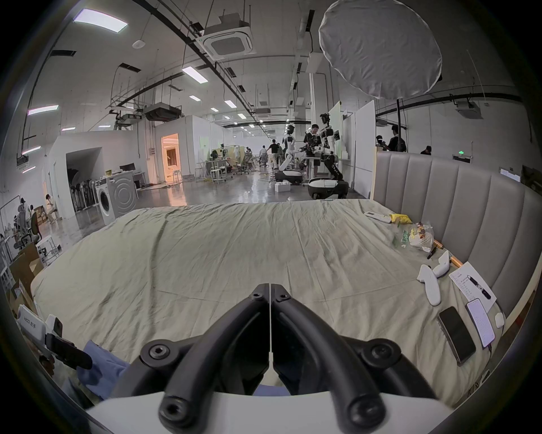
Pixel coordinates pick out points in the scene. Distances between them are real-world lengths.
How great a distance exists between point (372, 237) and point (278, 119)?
25.640ft

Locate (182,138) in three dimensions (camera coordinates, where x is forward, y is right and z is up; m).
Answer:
(5.957, -4.002, 3.574)

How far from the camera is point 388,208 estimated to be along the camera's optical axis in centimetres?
80.3

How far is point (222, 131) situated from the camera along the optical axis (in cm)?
671.9

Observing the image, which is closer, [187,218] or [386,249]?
[386,249]

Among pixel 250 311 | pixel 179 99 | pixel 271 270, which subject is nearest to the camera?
pixel 250 311

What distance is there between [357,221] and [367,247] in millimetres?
228

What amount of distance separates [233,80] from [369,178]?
7.192m

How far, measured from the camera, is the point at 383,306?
26.8 cm

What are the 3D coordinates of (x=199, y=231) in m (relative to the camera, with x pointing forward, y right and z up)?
(0.659, -0.314, -0.064)

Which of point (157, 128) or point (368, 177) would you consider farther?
point (157, 128)

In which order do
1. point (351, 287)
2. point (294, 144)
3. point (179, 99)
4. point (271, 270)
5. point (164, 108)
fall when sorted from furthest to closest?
1. point (179, 99)
2. point (164, 108)
3. point (294, 144)
4. point (271, 270)
5. point (351, 287)

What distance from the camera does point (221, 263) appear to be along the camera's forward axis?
0.455 meters

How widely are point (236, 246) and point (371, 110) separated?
9.481 ft

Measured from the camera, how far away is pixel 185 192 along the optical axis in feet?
14.068

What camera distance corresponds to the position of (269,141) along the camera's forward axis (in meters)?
6.660

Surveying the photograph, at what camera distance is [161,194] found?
4.395 meters

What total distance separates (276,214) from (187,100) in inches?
323.39

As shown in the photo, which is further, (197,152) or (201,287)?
(197,152)

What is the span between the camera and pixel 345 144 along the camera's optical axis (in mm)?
3463

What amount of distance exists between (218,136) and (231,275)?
784.7 centimetres

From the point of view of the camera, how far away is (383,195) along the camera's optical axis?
2.822 feet

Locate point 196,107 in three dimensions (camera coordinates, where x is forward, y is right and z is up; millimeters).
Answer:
(5958, -3552, 5258)
